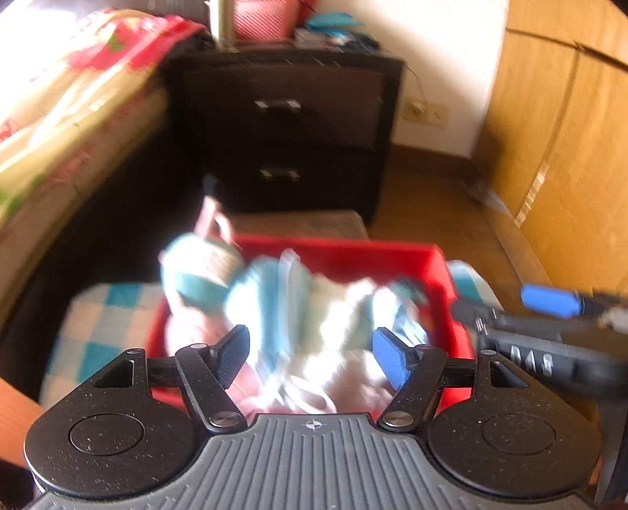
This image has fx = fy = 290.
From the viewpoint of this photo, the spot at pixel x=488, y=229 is 904 millimeters away.
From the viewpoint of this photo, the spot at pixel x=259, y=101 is 579 millimeters away.
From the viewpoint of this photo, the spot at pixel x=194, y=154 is 684 millimeters away.
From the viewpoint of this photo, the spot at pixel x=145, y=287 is 338 millimeters away.
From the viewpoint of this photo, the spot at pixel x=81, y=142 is 317 millimeters away.
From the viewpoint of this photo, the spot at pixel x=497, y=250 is 829 millimeters away.
